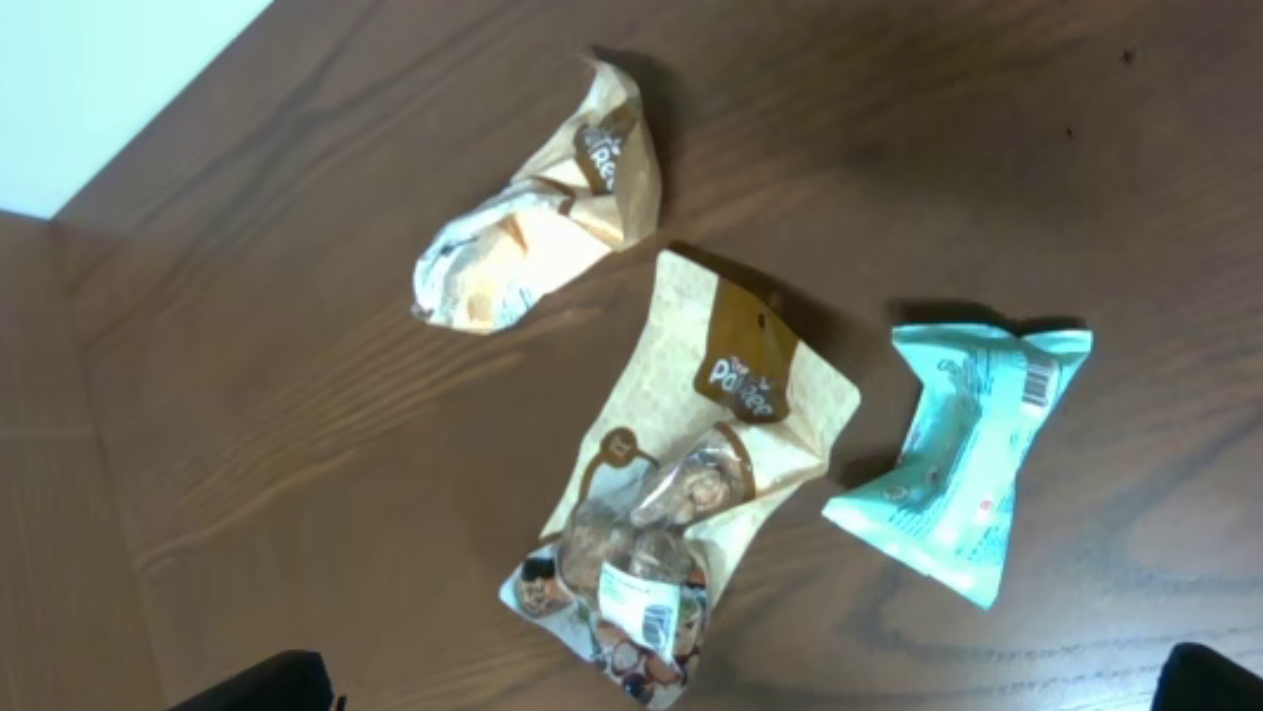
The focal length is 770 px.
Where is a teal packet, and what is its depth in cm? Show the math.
Location: (933, 511)
Opposite edges: (906, 562), (996, 329)
Apparent size = √((996 - 906)² + (562 - 329)²) = 250 px
Physical size ≈ 11.1 cm
Distance from the camera = focal length · physical size / apparent size = 770 · 11.1 / 250 = 34.2 cm
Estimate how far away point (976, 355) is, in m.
0.324
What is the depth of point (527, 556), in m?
0.463
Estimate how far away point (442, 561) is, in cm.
50.5
